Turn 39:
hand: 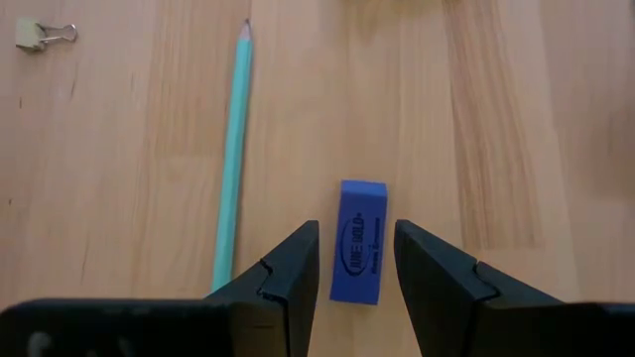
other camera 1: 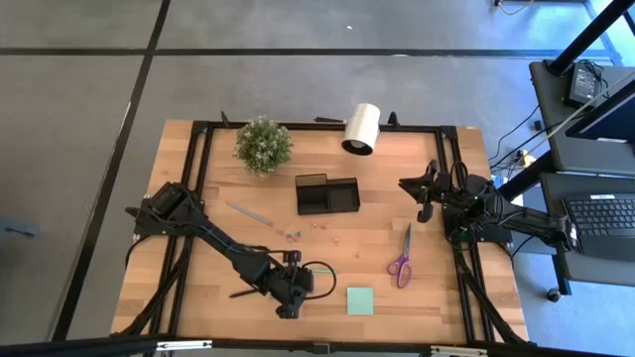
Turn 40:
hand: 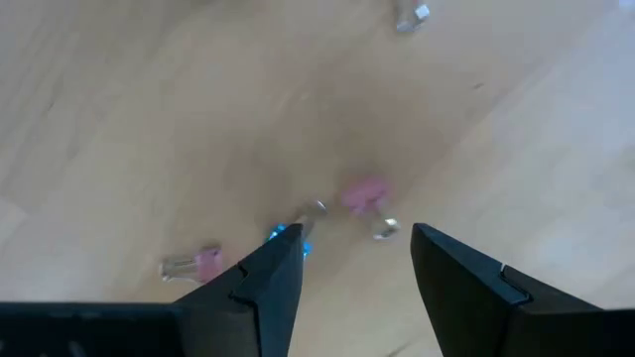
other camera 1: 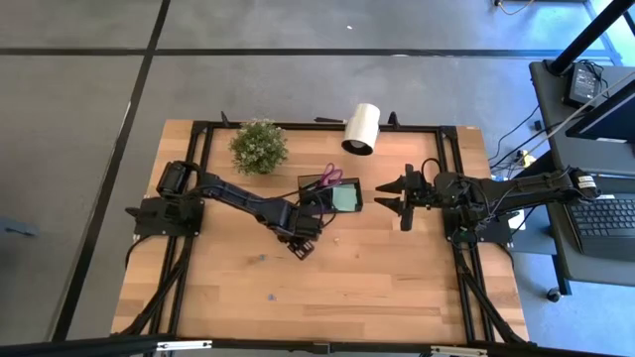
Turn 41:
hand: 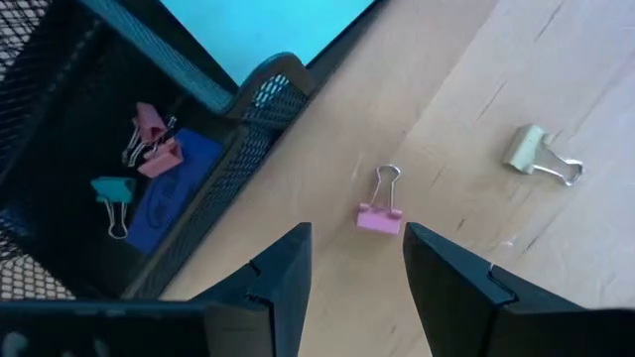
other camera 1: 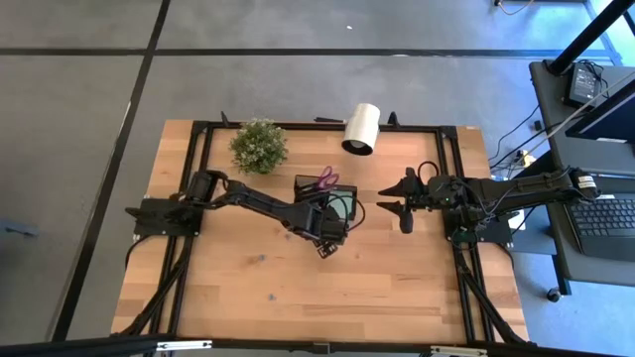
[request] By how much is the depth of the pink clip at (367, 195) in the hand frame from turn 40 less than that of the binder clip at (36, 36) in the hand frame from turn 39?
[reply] 35 mm
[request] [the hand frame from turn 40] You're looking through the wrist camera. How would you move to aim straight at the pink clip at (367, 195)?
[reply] 7 mm right, 9 mm up
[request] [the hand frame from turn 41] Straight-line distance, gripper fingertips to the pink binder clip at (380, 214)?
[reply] 19 mm
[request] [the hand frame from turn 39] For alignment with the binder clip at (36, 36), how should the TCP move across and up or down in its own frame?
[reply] 150 mm left, 69 mm up
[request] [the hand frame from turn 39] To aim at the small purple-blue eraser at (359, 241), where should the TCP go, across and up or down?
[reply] 6 mm right, 15 mm down
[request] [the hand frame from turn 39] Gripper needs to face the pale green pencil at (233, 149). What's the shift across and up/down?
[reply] 50 mm left, 19 mm up
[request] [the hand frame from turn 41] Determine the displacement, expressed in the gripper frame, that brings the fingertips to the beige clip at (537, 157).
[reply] 69 mm right, 24 mm up, 16 mm forward
